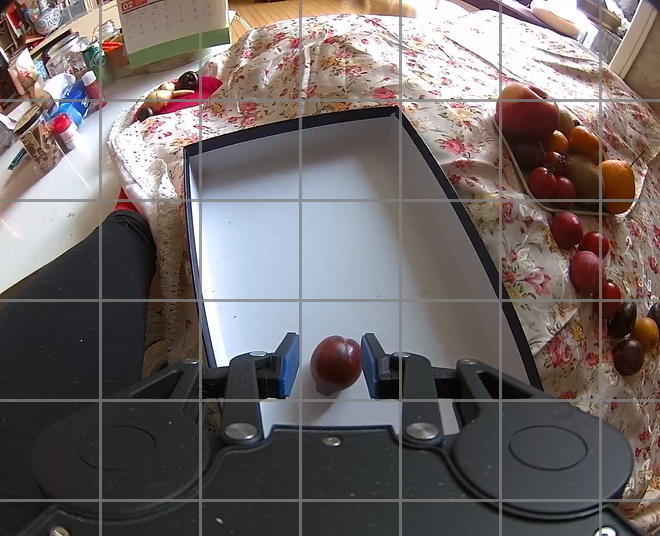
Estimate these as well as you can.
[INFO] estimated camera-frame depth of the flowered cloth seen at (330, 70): 356 millimetres.
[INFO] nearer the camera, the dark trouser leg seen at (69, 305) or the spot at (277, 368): The spot at (277, 368).
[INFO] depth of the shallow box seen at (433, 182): 255 millimetres.
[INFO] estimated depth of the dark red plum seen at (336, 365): 188 millimetres.
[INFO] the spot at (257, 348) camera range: 217 millimetres.
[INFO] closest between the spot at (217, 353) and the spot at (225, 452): The spot at (225, 452).
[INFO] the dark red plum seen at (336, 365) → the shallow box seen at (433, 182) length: 175 millimetres.
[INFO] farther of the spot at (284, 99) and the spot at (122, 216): The spot at (284, 99).
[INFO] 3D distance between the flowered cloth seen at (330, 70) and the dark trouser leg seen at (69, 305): 397 millimetres.
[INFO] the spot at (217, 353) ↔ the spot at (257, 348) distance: 34 millimetres.
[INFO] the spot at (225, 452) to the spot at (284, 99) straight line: 446 millimetres.
